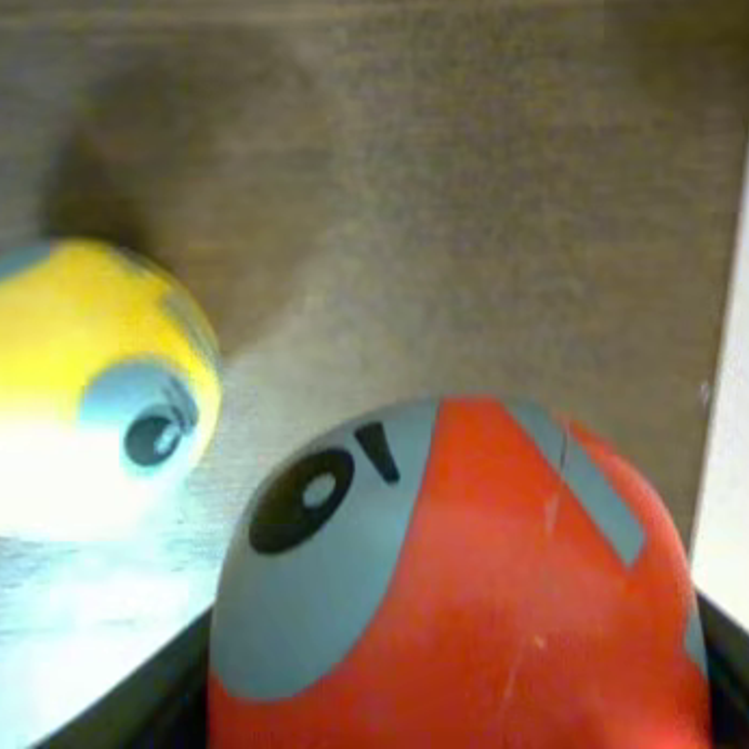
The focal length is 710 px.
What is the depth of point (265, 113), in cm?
15.6
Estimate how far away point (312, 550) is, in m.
0.071
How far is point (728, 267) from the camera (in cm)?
17.1
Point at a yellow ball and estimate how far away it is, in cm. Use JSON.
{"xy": [55, 403], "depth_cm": 12.1}
